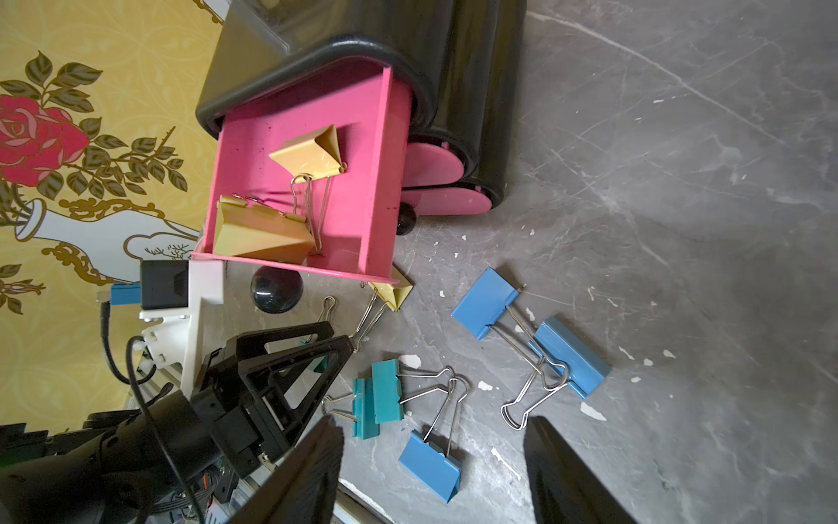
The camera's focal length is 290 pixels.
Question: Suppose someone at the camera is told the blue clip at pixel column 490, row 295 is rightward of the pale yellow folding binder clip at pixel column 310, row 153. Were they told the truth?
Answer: yes

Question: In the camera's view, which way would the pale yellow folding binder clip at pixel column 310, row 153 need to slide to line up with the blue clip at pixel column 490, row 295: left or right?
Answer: right

